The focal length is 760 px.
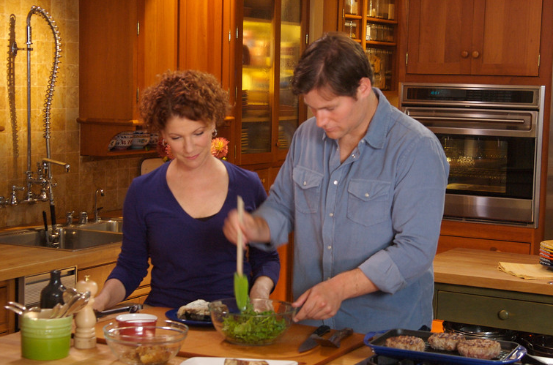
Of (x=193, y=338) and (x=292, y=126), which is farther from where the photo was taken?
(x=292, y=126)

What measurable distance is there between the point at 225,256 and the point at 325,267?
1.11ft

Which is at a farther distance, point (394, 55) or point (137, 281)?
point (394, 55)

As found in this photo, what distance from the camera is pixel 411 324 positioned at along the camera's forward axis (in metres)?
2.17

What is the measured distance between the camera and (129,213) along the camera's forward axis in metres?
2.35

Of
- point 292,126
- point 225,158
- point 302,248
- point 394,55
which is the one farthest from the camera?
point 394,55

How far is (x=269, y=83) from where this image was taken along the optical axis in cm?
492

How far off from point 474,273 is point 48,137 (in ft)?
7.12

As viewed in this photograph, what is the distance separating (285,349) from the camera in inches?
71.9

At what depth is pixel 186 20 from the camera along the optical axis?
13.9ft

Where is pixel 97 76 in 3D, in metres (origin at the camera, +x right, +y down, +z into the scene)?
(-0.94, -0.56, 3.97)

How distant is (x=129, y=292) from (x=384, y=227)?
82cm

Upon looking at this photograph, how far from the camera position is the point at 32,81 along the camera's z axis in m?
3.79

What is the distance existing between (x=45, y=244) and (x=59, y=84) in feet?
2.82

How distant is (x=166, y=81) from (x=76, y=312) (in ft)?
2.61

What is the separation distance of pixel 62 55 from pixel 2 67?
0.39 m

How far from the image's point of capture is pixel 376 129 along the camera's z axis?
6.93ft

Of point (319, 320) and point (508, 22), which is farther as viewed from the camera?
point (508, 22)

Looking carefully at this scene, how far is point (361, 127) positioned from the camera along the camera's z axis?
7.03 ft

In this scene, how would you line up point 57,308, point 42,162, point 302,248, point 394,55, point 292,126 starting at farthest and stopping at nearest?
point 394,55
point 292,126
point 42,162
point 302,248
point 57,308

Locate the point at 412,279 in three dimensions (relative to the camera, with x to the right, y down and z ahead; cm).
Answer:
(37, 26, 204)

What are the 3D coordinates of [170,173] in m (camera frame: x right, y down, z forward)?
(-0.34, -0.03, 2.40)

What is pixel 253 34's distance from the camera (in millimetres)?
4721
